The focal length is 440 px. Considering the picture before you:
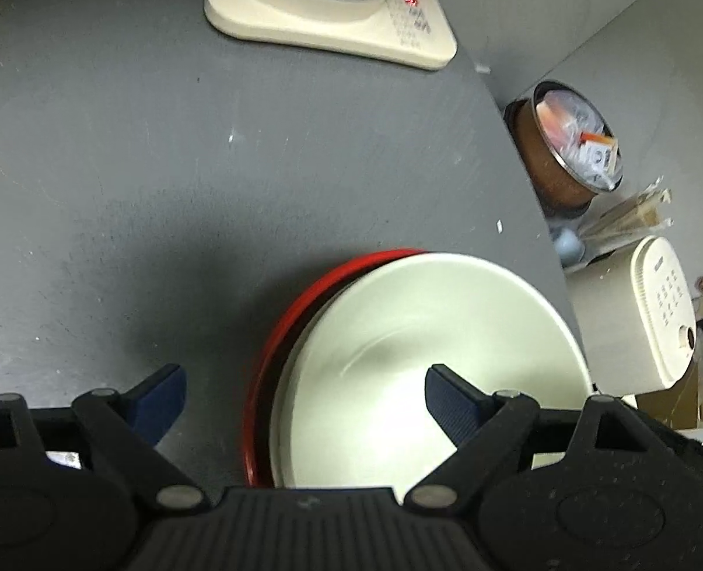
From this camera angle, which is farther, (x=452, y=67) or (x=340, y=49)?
(x=452, y=67)

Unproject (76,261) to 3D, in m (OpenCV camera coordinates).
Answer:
(-0.152, -0.012, 0.206)

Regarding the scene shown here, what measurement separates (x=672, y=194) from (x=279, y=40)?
0.796 metres

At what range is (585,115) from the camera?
0.669 metres

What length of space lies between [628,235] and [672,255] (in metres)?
0.163

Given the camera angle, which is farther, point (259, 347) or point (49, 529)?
point (259, 347)

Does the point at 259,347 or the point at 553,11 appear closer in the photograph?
the point at 259,347

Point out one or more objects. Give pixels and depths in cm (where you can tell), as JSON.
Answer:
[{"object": "red bowl", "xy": [289, 321]}, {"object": "cream bowl", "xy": [405, 339], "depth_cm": 21.1}]

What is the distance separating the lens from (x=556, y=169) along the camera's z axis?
641 millimetres

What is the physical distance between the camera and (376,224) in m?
0.295

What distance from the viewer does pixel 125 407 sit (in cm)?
9.5

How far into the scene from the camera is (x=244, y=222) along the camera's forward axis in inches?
10.03

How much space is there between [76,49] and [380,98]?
9.41 inches

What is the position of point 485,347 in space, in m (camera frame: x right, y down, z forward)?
(0.069, 0.032, 0.213)

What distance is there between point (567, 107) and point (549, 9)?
0.600ft

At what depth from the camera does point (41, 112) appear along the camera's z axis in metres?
0.211

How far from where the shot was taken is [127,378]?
8.09 inches

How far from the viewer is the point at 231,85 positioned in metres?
0.273
